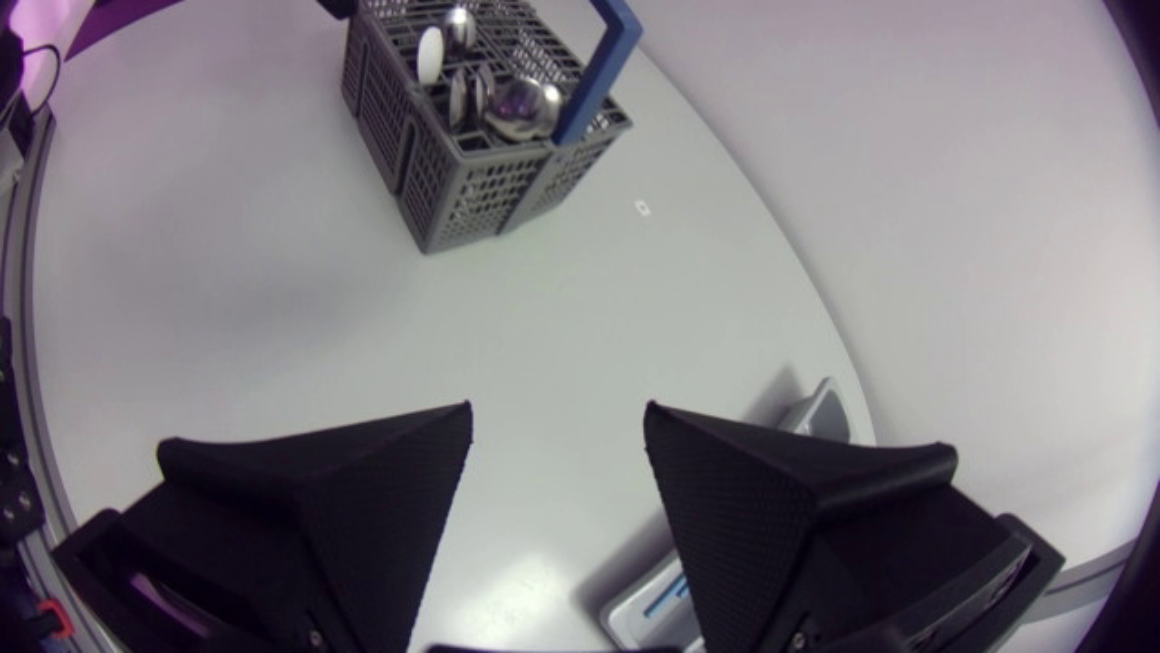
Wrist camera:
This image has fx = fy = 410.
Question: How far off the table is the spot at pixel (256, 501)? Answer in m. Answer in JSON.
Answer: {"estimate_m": 0.218}

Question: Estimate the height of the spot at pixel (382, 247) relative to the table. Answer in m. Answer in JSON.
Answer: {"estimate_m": 0.000}

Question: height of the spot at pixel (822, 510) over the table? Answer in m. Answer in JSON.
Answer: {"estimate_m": 0.251}

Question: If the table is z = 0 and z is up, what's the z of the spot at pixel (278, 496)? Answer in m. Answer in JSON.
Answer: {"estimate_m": 0.221}

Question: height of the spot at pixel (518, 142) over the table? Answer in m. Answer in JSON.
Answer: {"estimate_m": 0.120}

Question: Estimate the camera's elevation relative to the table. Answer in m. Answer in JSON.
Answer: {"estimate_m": 0.280}

